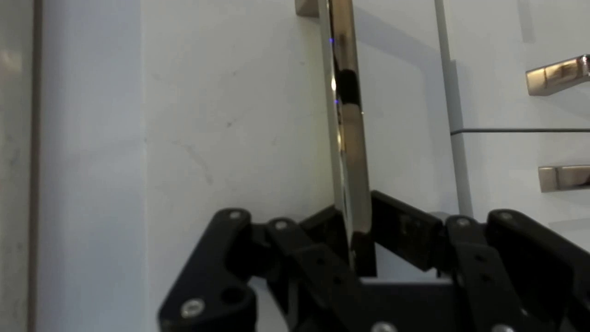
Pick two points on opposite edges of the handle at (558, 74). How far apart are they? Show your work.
Physical span ≈ 1.6 cm
Edges: (555, 63), (563, 89)
Span in the image = √((563 - 555)² + (89 - 63)²) = 27 px
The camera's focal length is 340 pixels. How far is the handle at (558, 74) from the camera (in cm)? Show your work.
Depth = focal length · physical span / span in the image = 340 · 1.6 / 27 = 20.1 cm
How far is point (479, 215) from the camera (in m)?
0.185
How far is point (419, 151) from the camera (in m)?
0.178
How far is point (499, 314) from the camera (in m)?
0.074
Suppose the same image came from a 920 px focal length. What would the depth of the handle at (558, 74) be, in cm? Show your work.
Depth = focal length · physical span / span in the image = 920 · 1.6 / 27 = 54.5 cm
